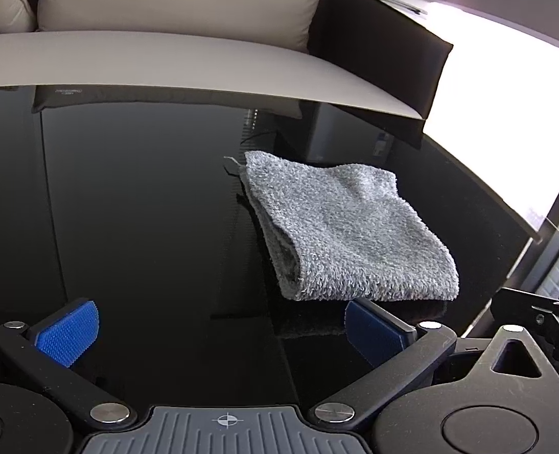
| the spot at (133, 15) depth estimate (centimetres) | 98.3 |
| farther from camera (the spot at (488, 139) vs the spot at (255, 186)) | spot at (488, 139) |
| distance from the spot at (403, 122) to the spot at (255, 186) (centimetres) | 40.2 |
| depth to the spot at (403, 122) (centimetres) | 60.3 |
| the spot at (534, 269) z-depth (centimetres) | 32.6 |
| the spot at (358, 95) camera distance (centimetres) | 84.2 |
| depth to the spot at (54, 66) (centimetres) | 57.9 |
